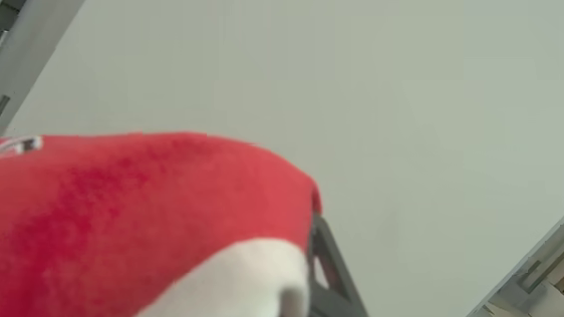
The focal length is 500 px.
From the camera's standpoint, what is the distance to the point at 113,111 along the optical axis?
0.441 meters

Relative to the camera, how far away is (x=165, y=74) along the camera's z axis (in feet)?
1.445

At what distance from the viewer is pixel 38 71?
1.358 feet

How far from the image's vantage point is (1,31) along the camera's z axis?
40.0 cm

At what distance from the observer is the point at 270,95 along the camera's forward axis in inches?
19.22

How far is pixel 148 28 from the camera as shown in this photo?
0.419m

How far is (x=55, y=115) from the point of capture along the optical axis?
42.5cm
